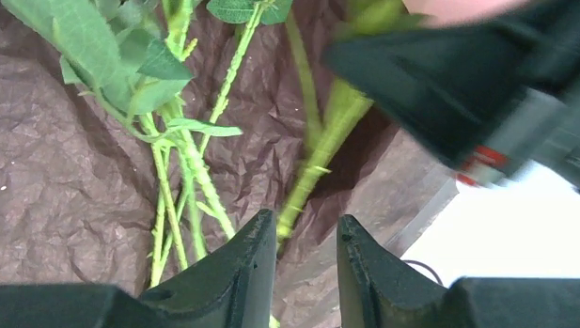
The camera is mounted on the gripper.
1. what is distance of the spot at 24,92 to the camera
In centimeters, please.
17.9 cm
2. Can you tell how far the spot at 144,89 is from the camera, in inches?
5.8 in
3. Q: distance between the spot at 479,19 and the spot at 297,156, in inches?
8.4 in
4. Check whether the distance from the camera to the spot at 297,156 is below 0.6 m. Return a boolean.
True
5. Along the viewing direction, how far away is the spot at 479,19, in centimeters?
16.5 cm
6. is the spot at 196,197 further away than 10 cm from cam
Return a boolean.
True
